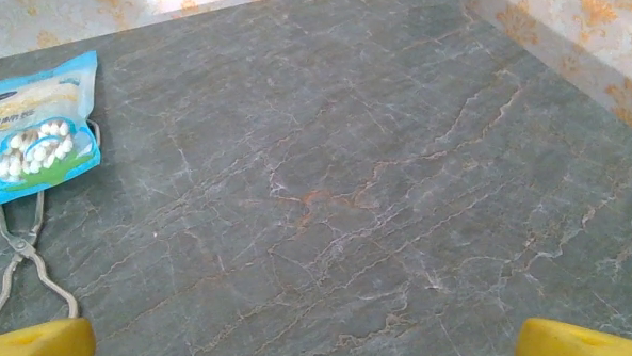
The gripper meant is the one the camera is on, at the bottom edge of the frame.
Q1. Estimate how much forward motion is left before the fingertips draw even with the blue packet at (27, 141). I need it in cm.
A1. around 16.9 cm

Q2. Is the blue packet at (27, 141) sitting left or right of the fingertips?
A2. left

